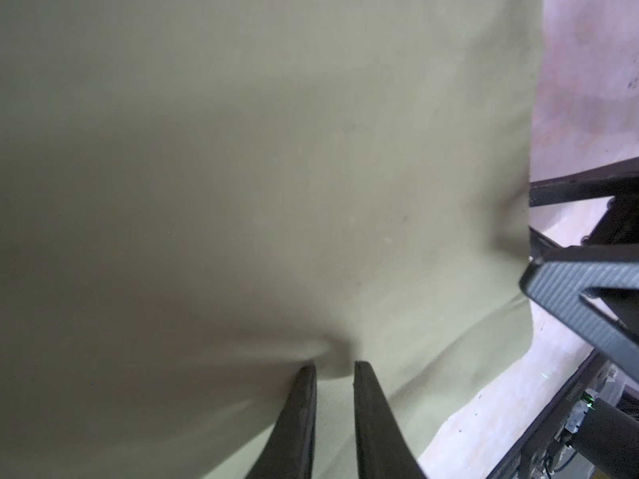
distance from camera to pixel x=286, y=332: 8.3 cm
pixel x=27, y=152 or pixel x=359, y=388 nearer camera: pixel x=27, y=152
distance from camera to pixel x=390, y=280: 9.2 cm
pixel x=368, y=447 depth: 6.3 cm
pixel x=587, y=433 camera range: 28.0 cm
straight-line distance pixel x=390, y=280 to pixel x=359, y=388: 3.3 cm
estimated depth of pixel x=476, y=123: 7.8 cm
